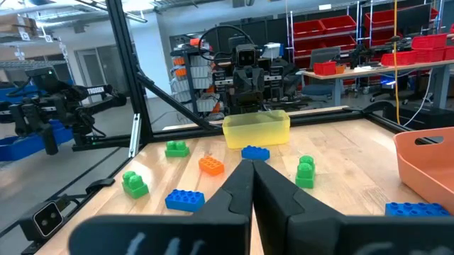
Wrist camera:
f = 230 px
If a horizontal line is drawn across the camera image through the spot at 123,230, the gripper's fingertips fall above it.
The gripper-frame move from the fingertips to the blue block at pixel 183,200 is 88 mm left, 199 mm down and 231 mm forward.
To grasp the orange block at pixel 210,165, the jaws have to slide left.
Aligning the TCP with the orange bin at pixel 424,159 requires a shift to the right.
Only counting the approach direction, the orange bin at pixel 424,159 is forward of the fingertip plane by 257 mm.
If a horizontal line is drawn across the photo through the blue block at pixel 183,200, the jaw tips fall above it.
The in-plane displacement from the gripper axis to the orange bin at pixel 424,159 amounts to 331 mm right and 134 mm down.
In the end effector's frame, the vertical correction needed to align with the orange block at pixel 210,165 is 198 mm down.
